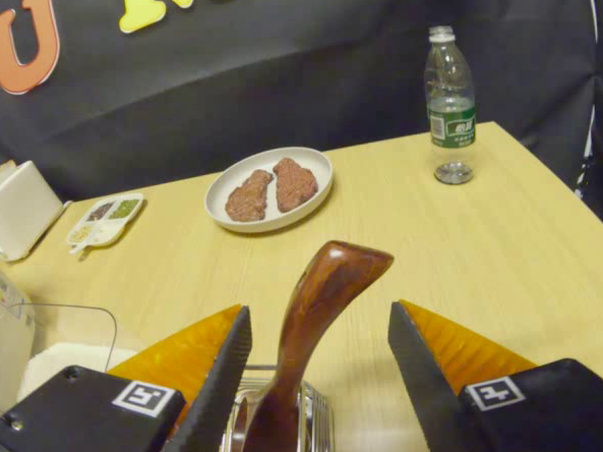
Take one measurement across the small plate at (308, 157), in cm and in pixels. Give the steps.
Physical size ≈ 20.0 cm
Edges: (208, 211), (332, 169)
Size in pixels = √((332 − 208)² + (211 − 169)²) = 131 px
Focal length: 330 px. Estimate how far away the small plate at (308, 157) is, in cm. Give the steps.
Distance from the camera = focal length × physical size ÷ size in pixels = 330 × 20.0 ÷ 131 = 50.4 cm
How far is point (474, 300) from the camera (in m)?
0.251
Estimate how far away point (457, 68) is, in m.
0.328
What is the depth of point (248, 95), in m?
0.619
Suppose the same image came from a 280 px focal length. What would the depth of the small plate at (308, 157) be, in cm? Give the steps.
Distance from the camera = focal length × physical size ÷ size in pixels = 280 × 20.0 ÷ 131 = 42.7 cm
